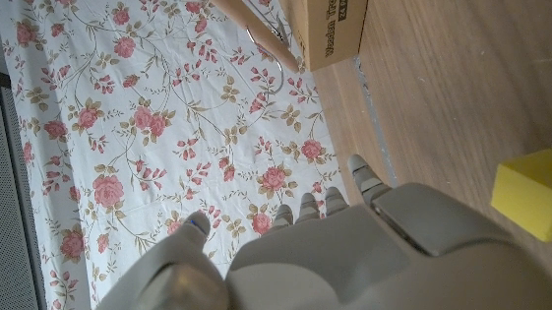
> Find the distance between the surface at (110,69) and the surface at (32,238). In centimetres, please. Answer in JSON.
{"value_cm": 117.5}
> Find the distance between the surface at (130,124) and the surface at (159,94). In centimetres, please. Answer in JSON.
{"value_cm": 11.1}
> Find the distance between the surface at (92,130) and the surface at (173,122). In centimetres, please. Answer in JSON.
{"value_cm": 23.2}
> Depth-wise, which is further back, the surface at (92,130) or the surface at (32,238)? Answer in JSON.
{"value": "surface at (32,238)"}
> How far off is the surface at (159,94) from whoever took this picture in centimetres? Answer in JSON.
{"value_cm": 61.4}
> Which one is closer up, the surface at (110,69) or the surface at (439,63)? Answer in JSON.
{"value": "surface at (439,63)"}
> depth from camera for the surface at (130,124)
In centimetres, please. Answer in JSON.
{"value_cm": 60.6}
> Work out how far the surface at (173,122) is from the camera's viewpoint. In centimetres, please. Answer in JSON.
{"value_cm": 60.0}
